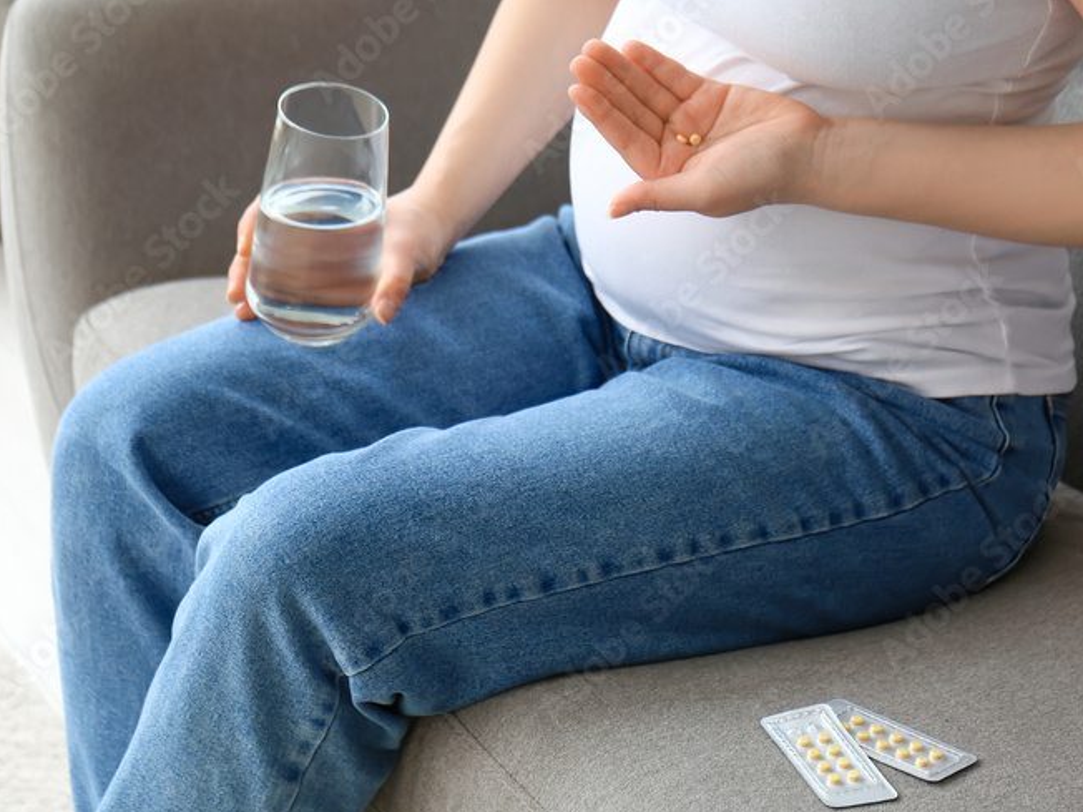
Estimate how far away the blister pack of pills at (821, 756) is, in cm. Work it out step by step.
Edge pixels: (762, 719), (897, 796)
True size ≈ 8.4 cm
Apparent size = √((897 - 762)² + (796 - 719)²) = 155 px
Focal length ≈ 3860 px
Depth = focal length · true size / apparent size = 3860 · 8.4 / 155 = 209.2 cm
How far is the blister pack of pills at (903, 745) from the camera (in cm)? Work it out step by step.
Edge pixels: (829, 704), (970, 765)
True size ≈ 8.4 cm
Apparent size = √((970 - 829)² + (765 - 704)²) = 154 px
Depth = focal length · true size / apparent size = 3860 · 8.4 / 154 = 210.5 cm
